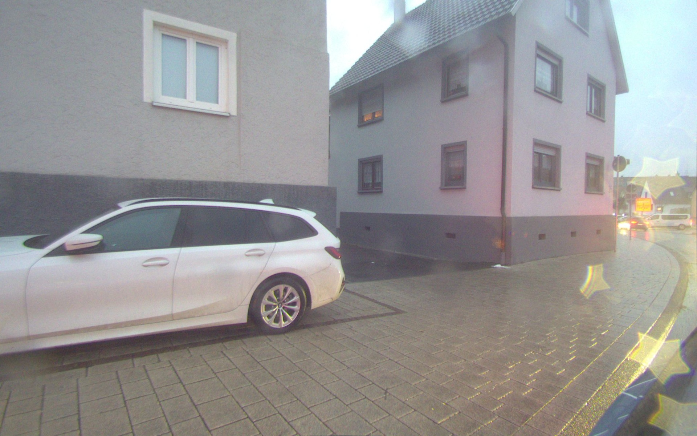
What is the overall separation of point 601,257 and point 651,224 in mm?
40325

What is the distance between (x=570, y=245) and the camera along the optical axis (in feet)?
39.7

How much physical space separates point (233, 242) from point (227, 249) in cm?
10

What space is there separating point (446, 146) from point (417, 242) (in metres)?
3.32

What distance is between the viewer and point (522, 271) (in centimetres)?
880

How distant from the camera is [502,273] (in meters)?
8.20

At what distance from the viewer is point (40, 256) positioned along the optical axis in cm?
302

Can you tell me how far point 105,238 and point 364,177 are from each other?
42.7 ft

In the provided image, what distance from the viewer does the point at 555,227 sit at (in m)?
11.4

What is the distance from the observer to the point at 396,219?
1366cm

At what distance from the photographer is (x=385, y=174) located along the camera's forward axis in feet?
46.8

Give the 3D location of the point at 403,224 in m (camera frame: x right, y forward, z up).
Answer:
(2.21, 13.27, -0.39)

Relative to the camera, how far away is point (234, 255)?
377 cm

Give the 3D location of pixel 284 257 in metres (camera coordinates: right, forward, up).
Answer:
(-0.67, 4.04, -0.47)

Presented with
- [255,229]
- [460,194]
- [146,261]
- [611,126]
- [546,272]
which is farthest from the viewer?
[611,126]

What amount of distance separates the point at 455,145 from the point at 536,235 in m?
3.61

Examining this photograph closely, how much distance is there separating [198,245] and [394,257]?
27.0ft

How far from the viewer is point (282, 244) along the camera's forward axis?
411 centimetres

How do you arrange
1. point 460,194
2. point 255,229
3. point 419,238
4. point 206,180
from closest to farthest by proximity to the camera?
point 255,229 < point 206,180 < point 460,194 < point 419,238

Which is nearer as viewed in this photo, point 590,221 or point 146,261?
point 146,261

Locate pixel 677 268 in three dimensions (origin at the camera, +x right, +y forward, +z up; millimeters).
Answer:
(9443, 10198, -1485)

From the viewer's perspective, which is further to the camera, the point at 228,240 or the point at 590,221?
the point at 590,221

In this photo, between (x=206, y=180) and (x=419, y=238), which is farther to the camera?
(x=419, y=238)
